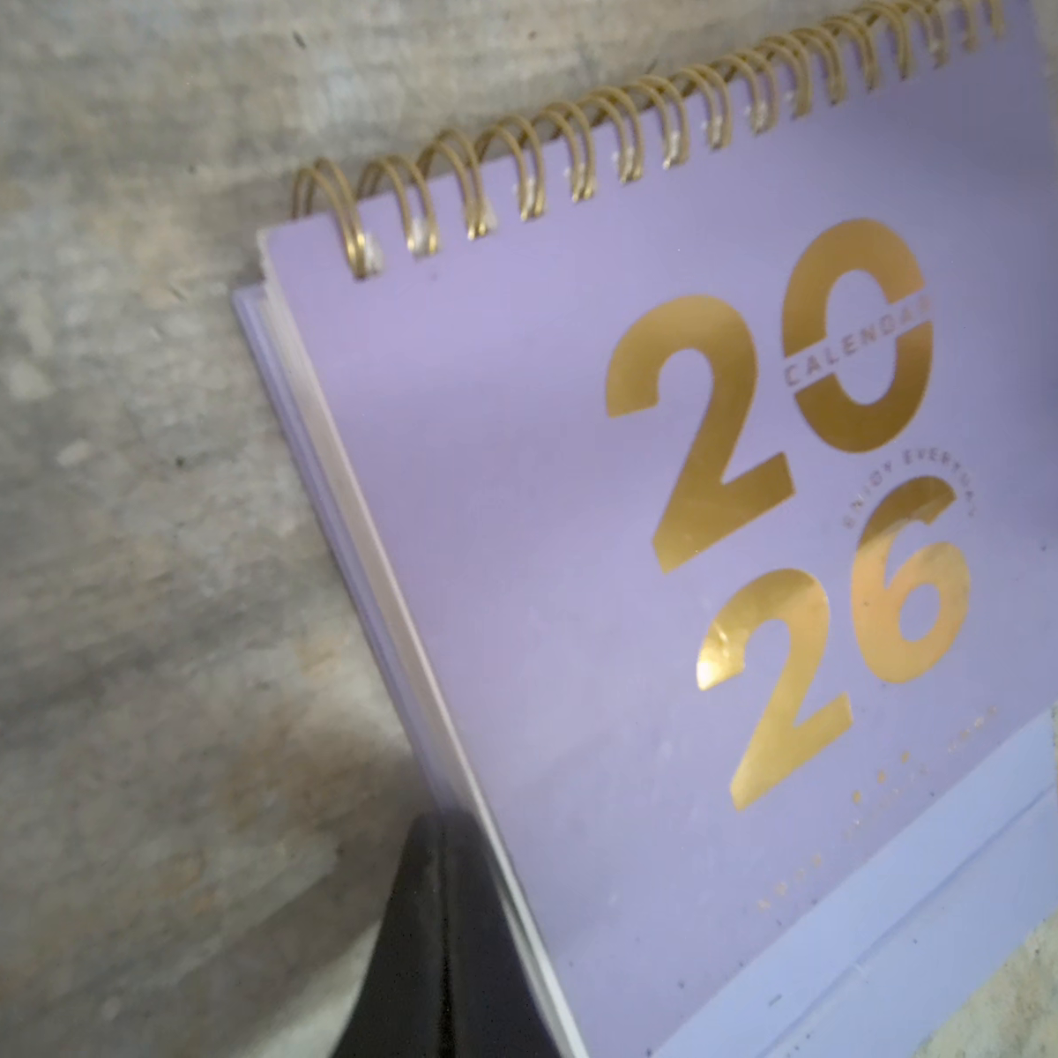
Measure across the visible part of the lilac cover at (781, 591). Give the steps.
Actual span ≈ 12.1 cm
Edge pixels: (653, 171), (864, 863)
Span in pixels = √((864 - 653)² + (863 - 171)²) = 723 px
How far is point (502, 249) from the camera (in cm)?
7.6
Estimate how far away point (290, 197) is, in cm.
8.0
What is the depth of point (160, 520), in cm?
7.7
